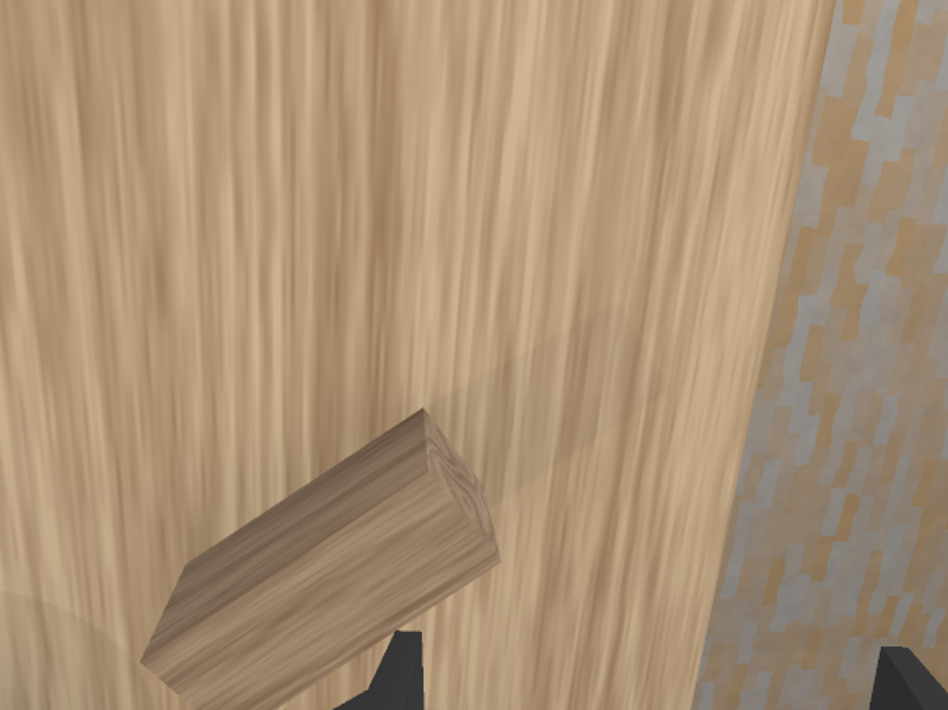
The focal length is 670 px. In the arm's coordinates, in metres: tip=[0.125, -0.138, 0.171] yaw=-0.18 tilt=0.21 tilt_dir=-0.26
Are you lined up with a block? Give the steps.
Block: at (326, 574)
Where the gripper would land: (551, 466)
Error right in the picture: about -0.071 m
Error up in the picture: about -0.004 m
Picture right, in the arm's axes = (cos(yaw), sin(yaw)) = (cos(-0.18), sin(-0.18)) = (0.984, -0.179)
Picture up, in the arm's axes = (-sin(yaw), cos(yaw)) = (0.179, 0.984)
Move = error right * picture right + error up * picture up = -0.071 * (0.984, -0.179) + (-0.004) * (0.179, 0.984) = (-0.071, 0.009) m
Goal = tip + move = (0.125, -0.138) + (-0.071, 0.009) = (0.054, -0.129) m
Length of the move = sqrt((-0.071)^2 + 0.009^2) = 0.072 m
Lined up (within 0.02 m)? 0.072 >= 0.02, so no
